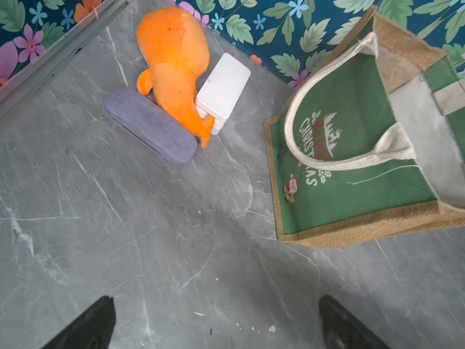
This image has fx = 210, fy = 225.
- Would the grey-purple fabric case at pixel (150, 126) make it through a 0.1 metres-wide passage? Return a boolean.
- True
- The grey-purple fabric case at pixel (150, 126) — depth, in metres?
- About 0.329 metres.
